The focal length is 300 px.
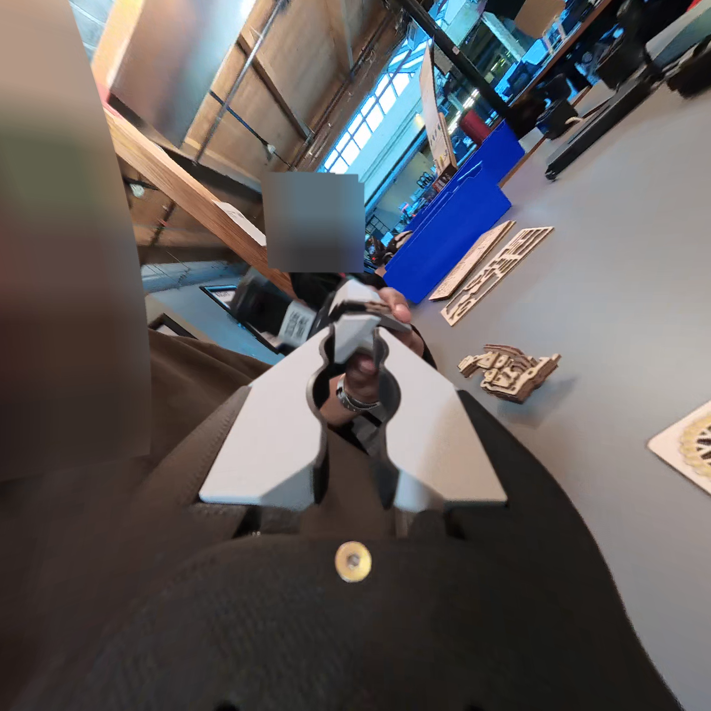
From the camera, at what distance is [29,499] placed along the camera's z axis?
0.188 meters

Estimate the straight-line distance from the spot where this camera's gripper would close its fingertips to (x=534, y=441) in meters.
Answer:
0.133

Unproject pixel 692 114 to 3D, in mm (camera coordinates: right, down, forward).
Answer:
(318, -227, 281)

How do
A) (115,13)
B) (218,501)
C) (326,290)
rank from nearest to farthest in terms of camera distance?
(218,501), (326,290), (115,13)

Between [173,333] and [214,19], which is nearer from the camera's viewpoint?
[173,333]

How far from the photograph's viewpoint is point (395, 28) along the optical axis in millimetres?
4963

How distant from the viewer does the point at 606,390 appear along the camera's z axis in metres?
0.167

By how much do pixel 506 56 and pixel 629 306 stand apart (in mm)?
7098

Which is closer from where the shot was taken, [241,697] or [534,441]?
[241,697]

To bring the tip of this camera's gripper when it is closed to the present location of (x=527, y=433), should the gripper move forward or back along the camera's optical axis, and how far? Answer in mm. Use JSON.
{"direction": "forward", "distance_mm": 39}

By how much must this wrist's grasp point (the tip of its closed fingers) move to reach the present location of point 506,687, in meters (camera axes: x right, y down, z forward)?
(0.019, 0.057, -0.115)

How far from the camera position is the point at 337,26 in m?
4.021

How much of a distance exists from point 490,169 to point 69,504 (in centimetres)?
104.9

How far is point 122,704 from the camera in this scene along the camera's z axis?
3.7cm

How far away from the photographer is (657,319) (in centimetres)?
17.1

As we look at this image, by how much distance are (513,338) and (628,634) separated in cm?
26.0

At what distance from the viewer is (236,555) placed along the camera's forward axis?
5.0 centimetres

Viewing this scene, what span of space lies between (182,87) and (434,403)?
2962 millimetres

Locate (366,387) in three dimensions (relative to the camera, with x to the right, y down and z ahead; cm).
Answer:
(1.0, 3.2, 29.1)

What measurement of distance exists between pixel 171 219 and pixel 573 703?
5088mm

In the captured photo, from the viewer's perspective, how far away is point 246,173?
4.675 metres

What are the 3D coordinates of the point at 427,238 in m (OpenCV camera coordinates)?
(0.148, -0.239, 0.611)

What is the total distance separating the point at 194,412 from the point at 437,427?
0.277 metres

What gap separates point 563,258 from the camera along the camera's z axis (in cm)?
29.8

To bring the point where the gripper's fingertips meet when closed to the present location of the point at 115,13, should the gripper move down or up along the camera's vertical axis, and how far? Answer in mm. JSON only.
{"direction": "up", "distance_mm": 1938}

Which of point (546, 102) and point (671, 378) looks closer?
point (671, 378)

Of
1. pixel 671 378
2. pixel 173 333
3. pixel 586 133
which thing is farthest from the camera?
pixel 173 333
